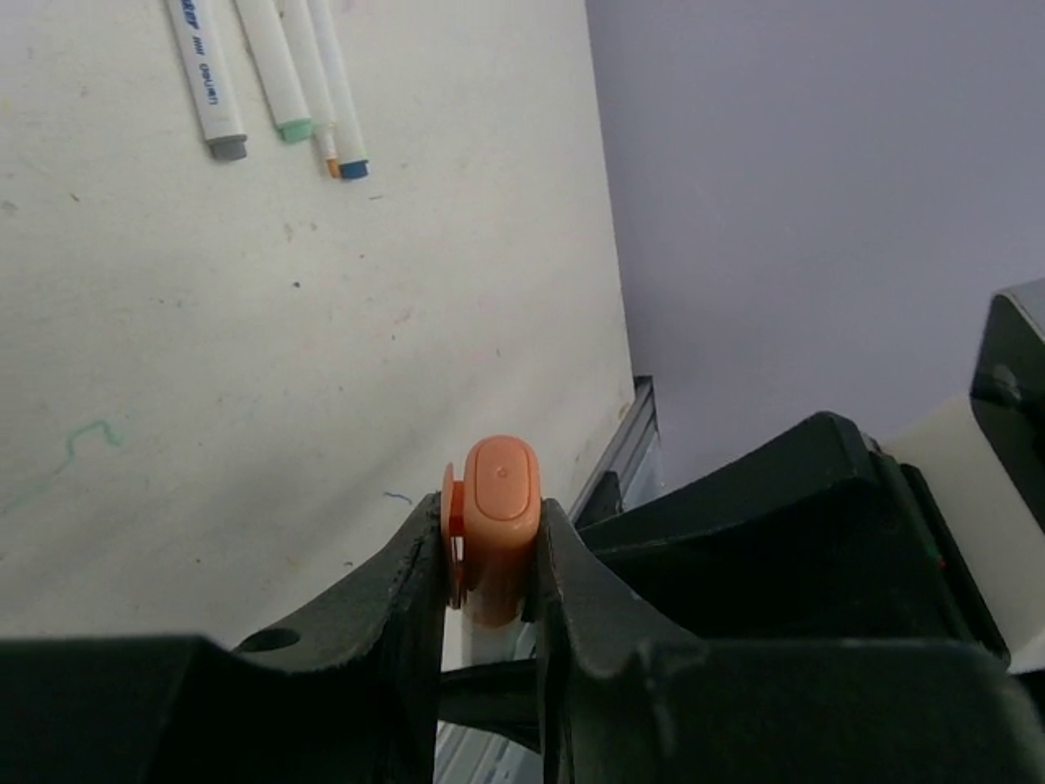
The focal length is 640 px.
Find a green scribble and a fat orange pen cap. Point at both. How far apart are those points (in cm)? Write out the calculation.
Green scribble: pixel (35, 490), depth ≈ 16.6 cm
Fat orange pen cap: pixel (492, 510), depth ≈ 11.6 cm
Difference in the image plane ≈ 12.4 cm
Depth difference = 16.6 - 11.6 = 5.0 cm
Distance = √(difference in the image plane² + depth difference²) = √(12.4² + 5.0²) = 13.4 cm
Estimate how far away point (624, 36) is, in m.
0.629
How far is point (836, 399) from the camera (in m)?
0.698
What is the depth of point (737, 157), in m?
0.636
